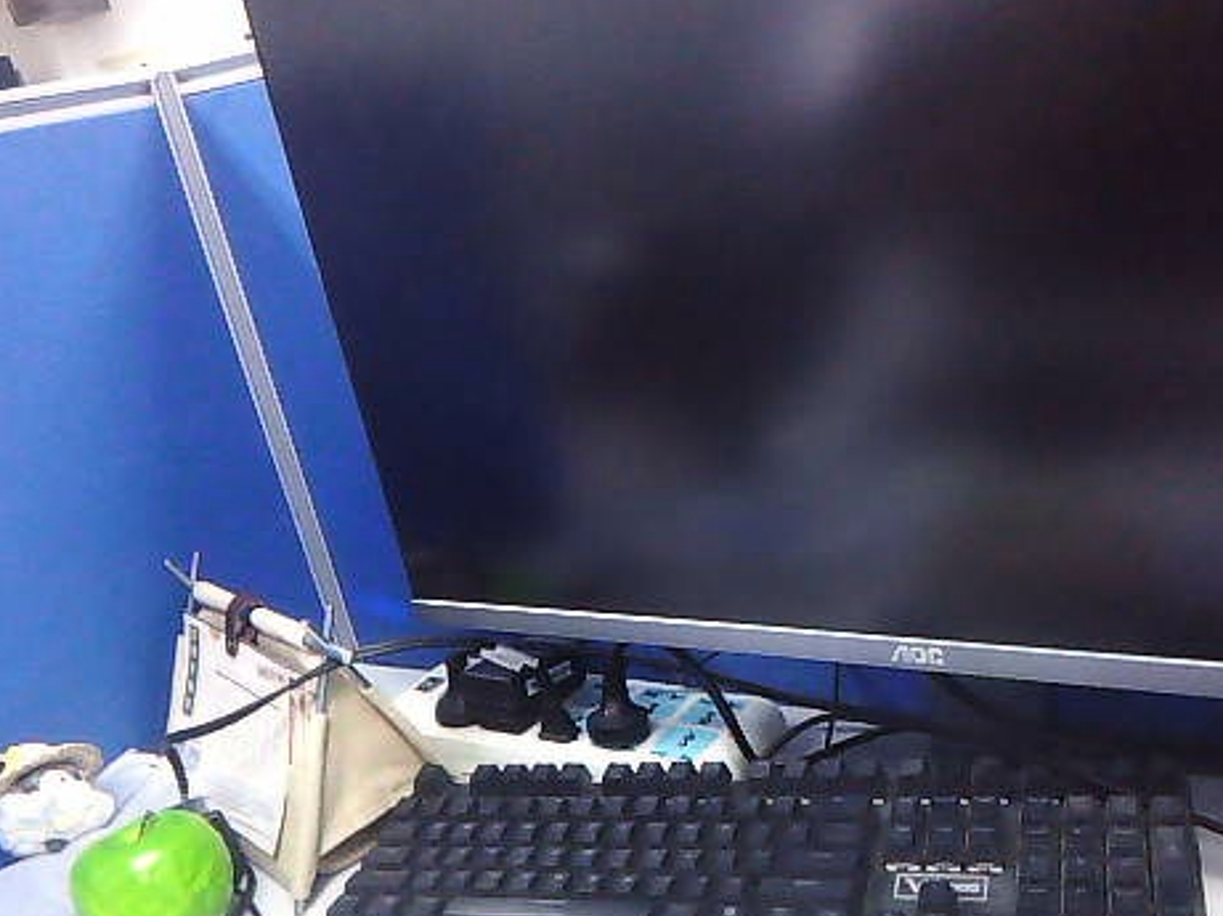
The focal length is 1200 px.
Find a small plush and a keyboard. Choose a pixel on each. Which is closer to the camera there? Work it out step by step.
Small plush: pixel (41, 800), depth ≈ 70.8 cm
Keyboard: pixel (961, 880), depth ≈ 56.3 cm
Compare the depths: 56.3 < 70.8
Closer: keyboard
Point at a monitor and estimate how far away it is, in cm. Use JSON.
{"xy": [972, 325], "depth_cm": 46.6}
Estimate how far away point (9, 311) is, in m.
0.735
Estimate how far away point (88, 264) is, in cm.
77.9
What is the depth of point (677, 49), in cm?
46.8
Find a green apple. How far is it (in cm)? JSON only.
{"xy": [152, 882], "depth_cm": 63.7}
